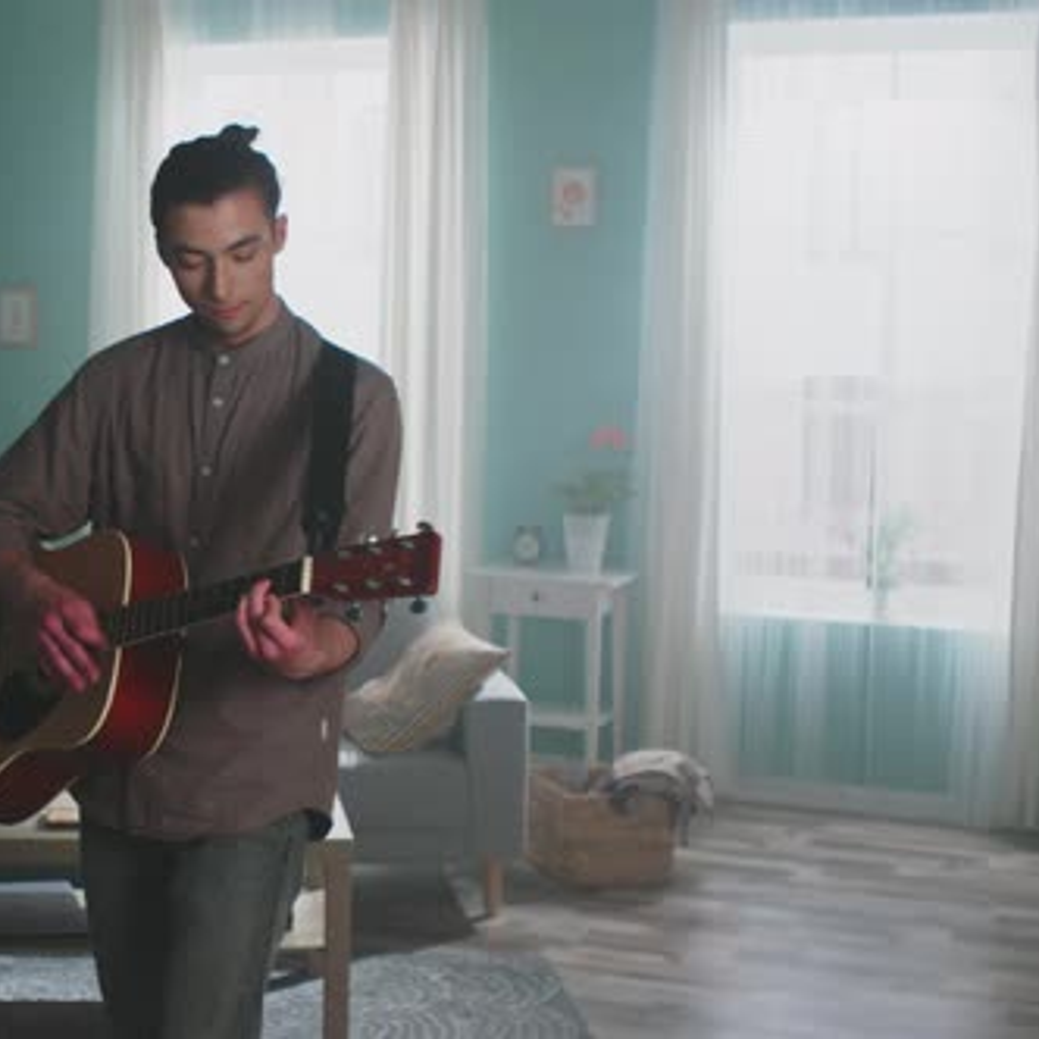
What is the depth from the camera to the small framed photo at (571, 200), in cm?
648.4
